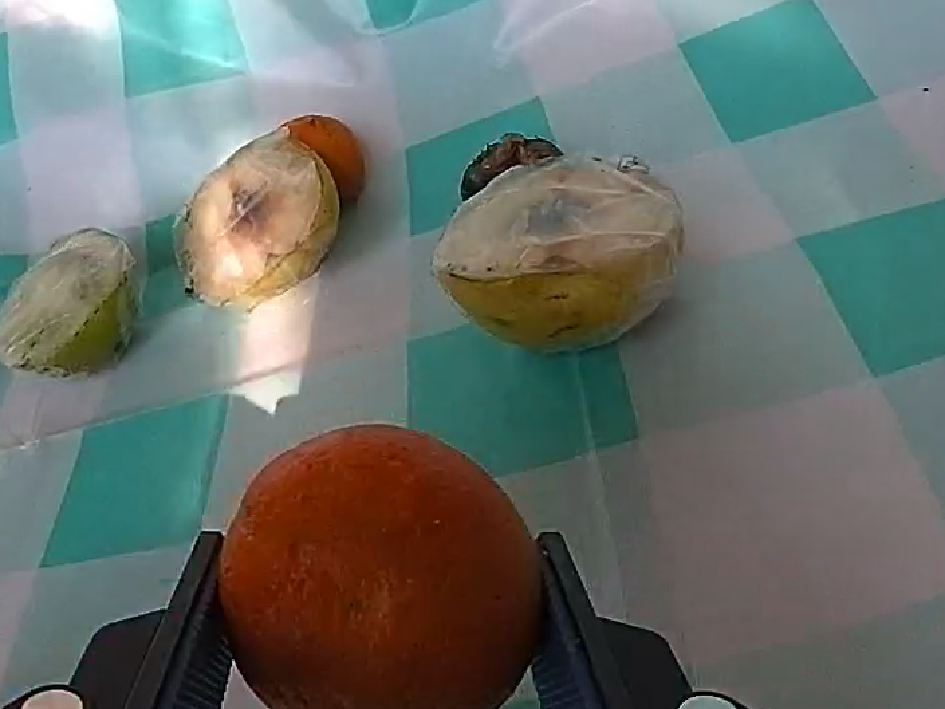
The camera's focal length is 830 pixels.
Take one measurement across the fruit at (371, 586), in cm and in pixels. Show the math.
Physical span ≈ 4.1 cm
Opposite edges: (219, 586), (539, 586)
Span in pixels = 539 − 219 = 320 px
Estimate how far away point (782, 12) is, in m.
0.26
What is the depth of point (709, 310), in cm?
20.0
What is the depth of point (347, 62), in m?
0.33
